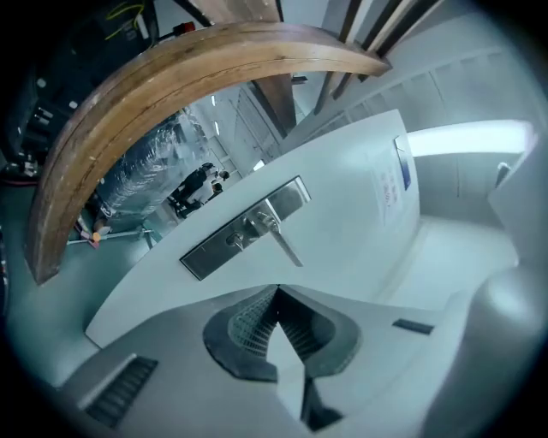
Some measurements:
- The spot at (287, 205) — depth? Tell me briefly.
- Looks like 294 mm.
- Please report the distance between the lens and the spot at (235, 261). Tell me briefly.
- Somewhere near 284 mm.
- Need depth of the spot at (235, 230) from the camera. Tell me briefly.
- Estimated at 266 mm.
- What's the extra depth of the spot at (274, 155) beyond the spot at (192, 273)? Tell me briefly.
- 2684 mm farther.
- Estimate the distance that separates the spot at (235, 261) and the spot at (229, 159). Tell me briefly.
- About 5242 mm.
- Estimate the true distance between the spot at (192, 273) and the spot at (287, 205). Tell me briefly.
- Close to 267 mm.
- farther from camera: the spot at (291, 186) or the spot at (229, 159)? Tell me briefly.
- The farther one is the spot at (229, 159).
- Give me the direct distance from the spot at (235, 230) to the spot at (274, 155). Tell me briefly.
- That's roughly 3102 mm.
